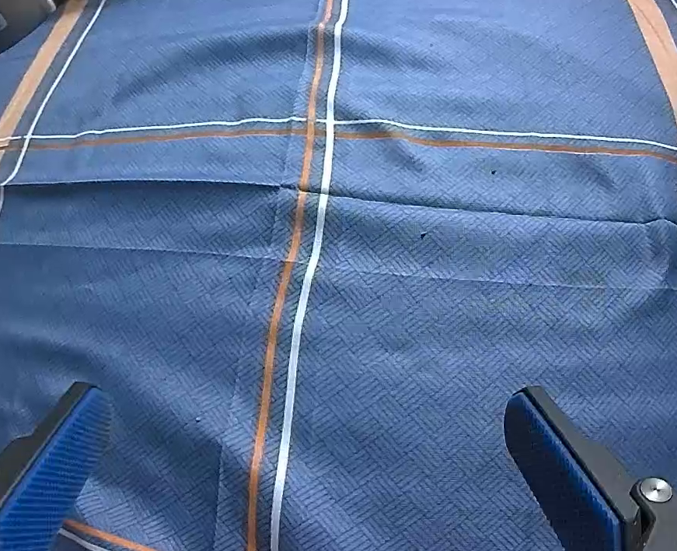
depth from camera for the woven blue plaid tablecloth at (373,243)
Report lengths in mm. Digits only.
197
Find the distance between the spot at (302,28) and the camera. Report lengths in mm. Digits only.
245
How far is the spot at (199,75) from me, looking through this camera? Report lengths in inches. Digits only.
9.8
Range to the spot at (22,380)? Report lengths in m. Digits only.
0.189
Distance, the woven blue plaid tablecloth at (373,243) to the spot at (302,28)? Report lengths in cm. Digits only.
14.0
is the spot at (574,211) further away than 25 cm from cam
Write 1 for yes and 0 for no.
0
